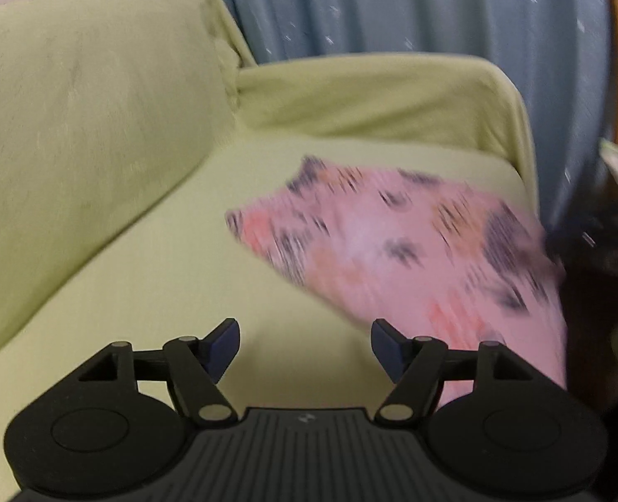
Please report the distance between the lens and the armrest located at (395, 96). Answer in a sentence.
Answer: The depth is 50.6 centimeters.
Please report the distance between the lens and the green-covered sofa located at (104, 184). Answer in a sentence.
Answer: The depth is 35.5 centimeters.
Please report the distance between the lens and the point at (296, 207). Answer in a sentence.
Answer: The depth is 30.9 centimeters.
Please report the distance between the lens and the point at (186, 300). Answer in a sentence.
Answer: The depth is 27.0 centimeters.
Please report the distance between the lens and the point at (329, 359). Answer in a sentence.
Answer: The depth is 20.7 centimeters.
Please report the distance between the lens and the point at (106, 204). Answer in a sentence.
Answer: The depth is 36.1 centimeters.
How far are the armrest located at (395, 96) and the green-covered sofa located at (104, 184) from each other? Tell me briefly.
Answer: About 49.9 centimeters apart.
